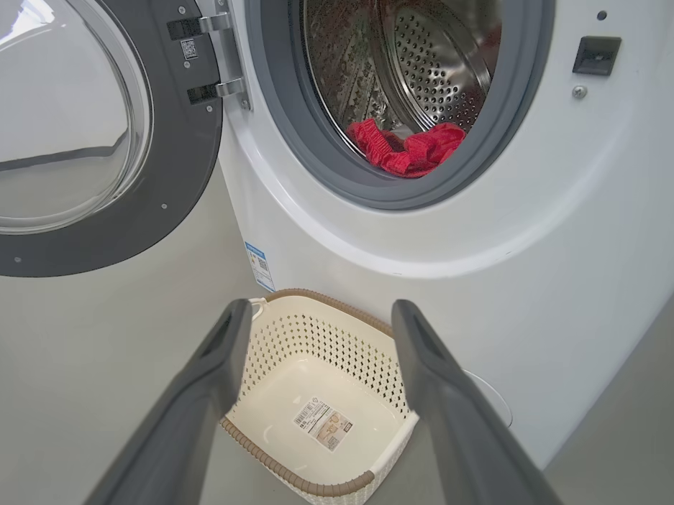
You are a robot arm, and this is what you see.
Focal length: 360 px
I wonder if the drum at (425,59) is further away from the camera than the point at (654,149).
yes
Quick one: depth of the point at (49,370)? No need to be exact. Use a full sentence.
The image puts the point at (49,370) at a depth of 0.59 meters.
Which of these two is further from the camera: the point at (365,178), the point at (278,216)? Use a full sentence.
When the point at (365,178) and the point at (278,216) are compared by camera distance, the farther is the point at (278,216).
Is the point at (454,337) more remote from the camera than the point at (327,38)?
no
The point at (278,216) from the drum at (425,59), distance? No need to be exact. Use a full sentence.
The 3D distance between the point at (278,216) and the drum at (425,59) comes to 0.36 meters.
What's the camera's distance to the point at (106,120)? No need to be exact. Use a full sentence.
The z-distance from the camera to the point at (106,120) is 0.38 meters.
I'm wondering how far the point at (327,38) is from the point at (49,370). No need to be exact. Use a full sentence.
The point at (49,370) and the point at (327,38) sit about 0.74 meters from each other.
